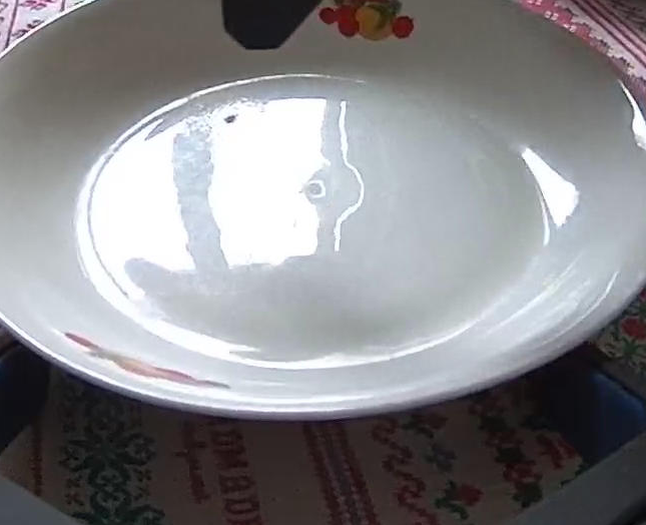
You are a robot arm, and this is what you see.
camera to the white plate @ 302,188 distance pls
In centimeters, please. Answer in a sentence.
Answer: The depth is 19.5 cm.
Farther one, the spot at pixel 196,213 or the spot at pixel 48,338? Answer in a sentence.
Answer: The farther one is the spot at pixel 196,213.
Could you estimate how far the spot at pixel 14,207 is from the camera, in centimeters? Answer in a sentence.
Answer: Its depth is about 16.5 cm.
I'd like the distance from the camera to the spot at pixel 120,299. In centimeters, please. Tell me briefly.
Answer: Approximately 16.3 cm.
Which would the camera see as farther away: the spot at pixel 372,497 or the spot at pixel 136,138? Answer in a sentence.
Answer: The spot at pixel 136,138 sits farther back.
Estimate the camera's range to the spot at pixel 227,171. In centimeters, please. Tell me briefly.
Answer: About 19.9 cm.
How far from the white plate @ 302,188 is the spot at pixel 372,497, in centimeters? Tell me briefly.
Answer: Around 8.7 cm.
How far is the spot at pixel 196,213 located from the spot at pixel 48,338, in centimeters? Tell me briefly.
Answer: Best guess: 6.9 cm.
